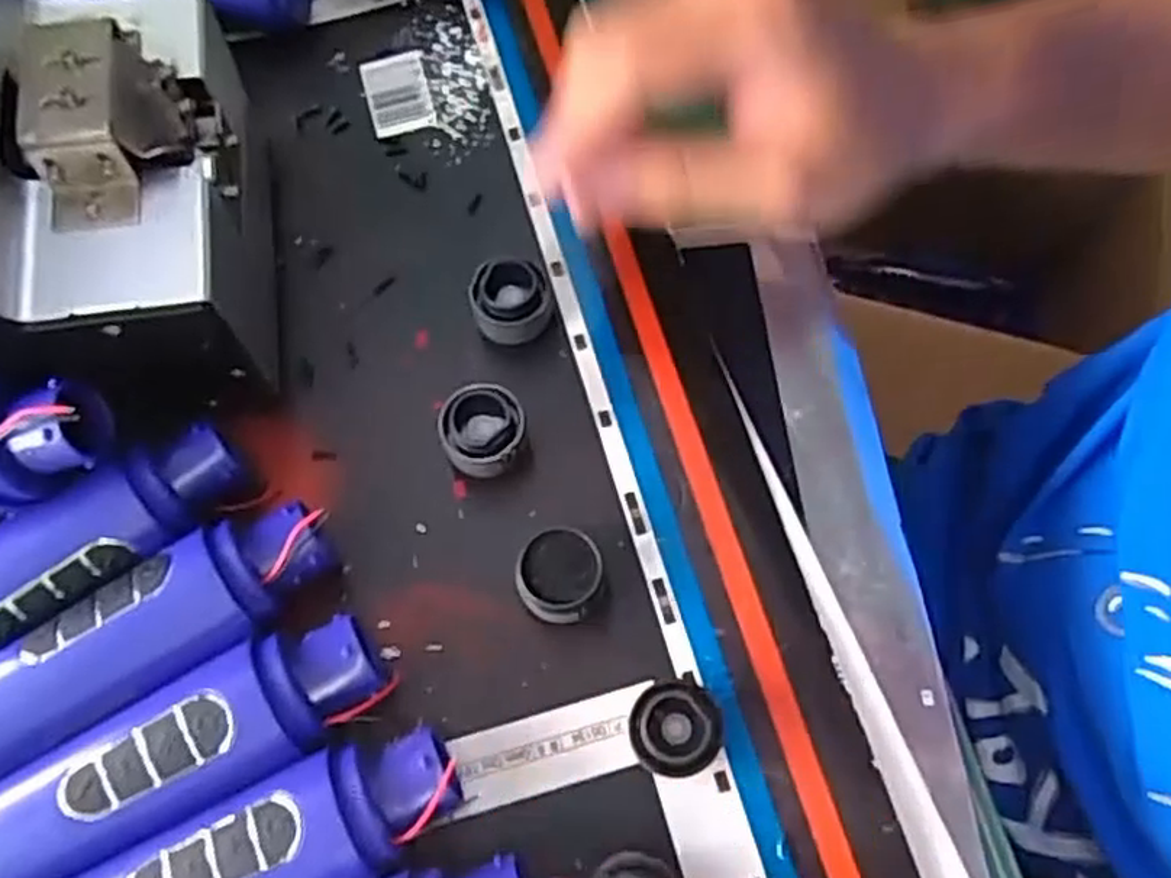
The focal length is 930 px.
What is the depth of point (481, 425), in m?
0.32
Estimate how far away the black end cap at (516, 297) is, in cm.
34.8
